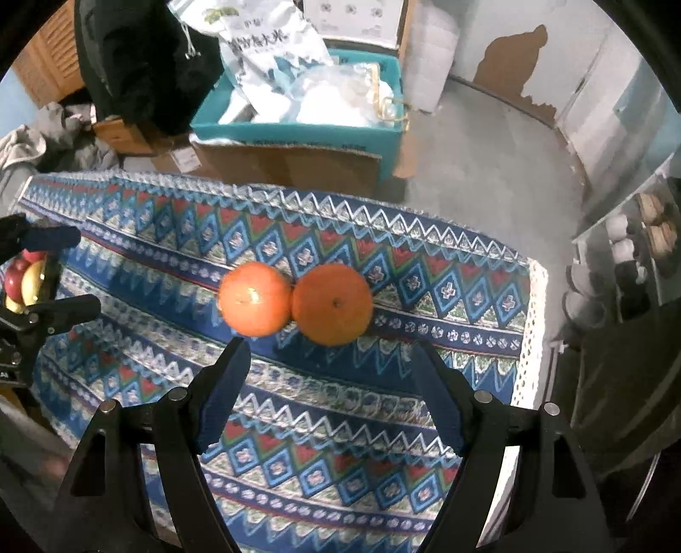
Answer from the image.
Compare the surface at (x=383, y=241) with the surface at (x=515, y=420): which one is closer to the camera?
the surface at (x=515, y=420)
Estimate the camera's range to the patterned table located at (x=447, y=272).
24.0 centimetres
What's the depth to the surface at (x=164, y=376)?
22.3 centimetres
What's the depth of the surface at (x=116, y=336) in this frame?
22.8 centimetres
Looking at this photo, would you say the surface at (x=303, y=175) is nearer to the camera than the surface at (x=299, y=386)? (Y/N)
N
depth from camera for the surface at (x=118, y=252)
25.5 centimetres
